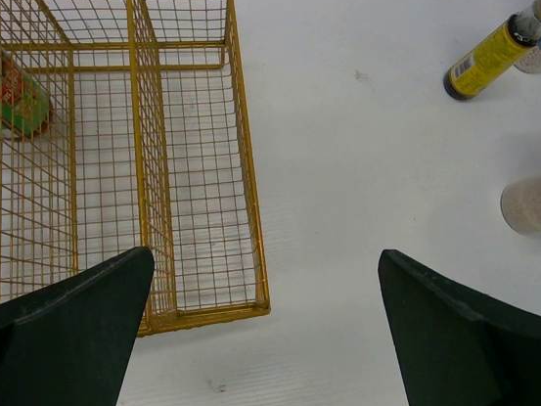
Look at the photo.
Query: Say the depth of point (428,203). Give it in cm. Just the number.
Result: 40.9
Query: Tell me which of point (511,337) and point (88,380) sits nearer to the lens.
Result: point (511,337)
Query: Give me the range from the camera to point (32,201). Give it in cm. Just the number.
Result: 27.5
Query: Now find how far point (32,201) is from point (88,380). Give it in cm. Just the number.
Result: 21.7
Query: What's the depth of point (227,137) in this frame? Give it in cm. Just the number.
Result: 39.6
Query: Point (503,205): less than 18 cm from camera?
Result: nope
